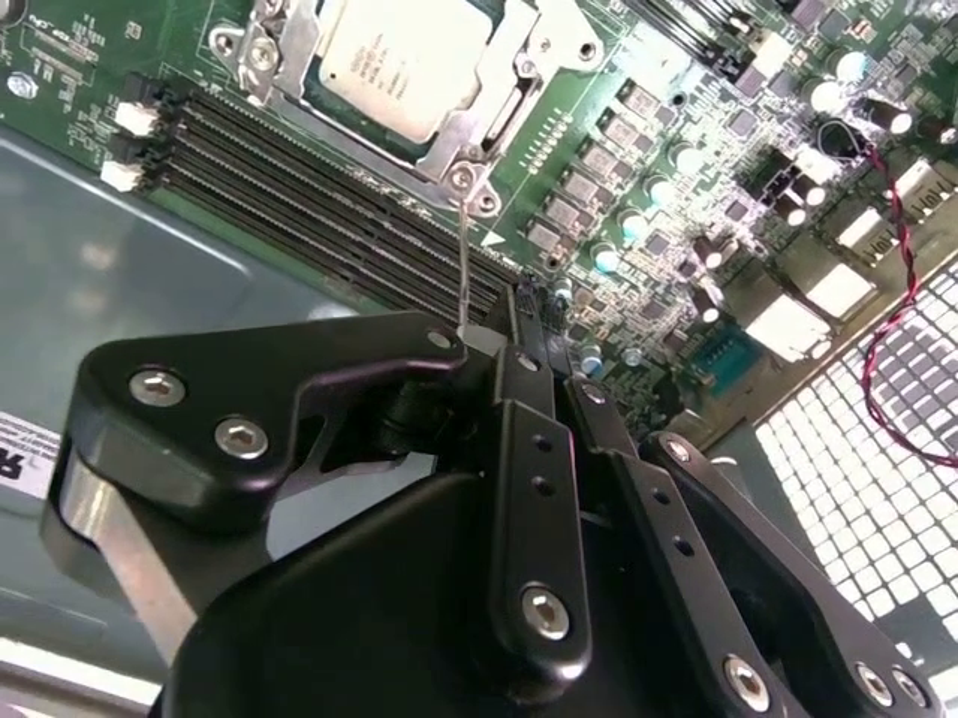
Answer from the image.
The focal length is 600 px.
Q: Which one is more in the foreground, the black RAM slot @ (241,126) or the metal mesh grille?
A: The metal mesh grille
